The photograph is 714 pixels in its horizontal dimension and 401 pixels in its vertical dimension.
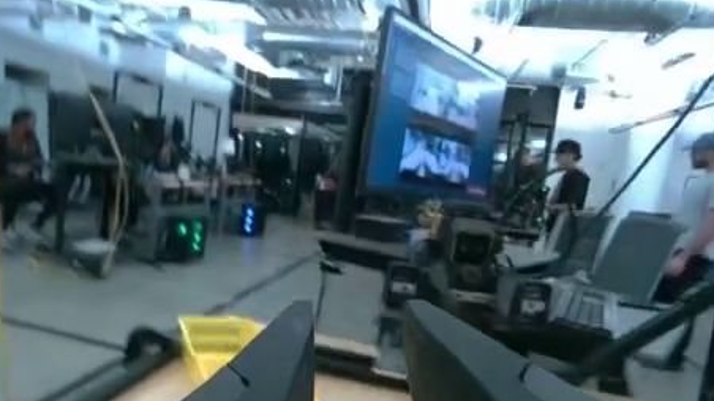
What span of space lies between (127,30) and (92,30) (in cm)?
35.8

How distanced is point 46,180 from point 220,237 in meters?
2.148

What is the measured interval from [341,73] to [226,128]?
147.7 cm

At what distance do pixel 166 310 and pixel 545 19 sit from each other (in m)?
4.322

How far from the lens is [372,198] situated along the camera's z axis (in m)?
1.266

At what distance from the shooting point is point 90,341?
2761mm

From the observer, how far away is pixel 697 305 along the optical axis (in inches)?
26.80

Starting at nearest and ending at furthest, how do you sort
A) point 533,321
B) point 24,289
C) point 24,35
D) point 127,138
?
point 533,321, point 24,289, point 127,138, point 24,35

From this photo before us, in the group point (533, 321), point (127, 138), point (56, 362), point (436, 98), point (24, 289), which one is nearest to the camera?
point (533, 321)

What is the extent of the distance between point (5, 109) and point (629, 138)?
6031mm

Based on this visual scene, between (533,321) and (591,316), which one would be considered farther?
(591,316)

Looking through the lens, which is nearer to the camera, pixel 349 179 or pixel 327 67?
pixel 349 179

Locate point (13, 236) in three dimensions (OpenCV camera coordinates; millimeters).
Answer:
(-3278, 334, 4558)

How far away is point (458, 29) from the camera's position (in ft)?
17.313

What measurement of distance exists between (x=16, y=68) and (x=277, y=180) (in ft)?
9.763

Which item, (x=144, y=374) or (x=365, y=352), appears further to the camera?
(x=365, y=352)

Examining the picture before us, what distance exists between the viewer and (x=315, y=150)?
6028 mm

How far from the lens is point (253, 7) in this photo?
5755 millimetres

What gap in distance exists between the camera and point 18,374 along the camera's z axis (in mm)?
2246

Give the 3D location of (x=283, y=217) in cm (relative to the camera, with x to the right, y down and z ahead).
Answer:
(-89.1, 20.3, 608.1)

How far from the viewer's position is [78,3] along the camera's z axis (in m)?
5.239

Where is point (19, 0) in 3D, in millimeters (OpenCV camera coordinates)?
(-3492, -2074, 5060)

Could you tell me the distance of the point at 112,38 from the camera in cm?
544.4
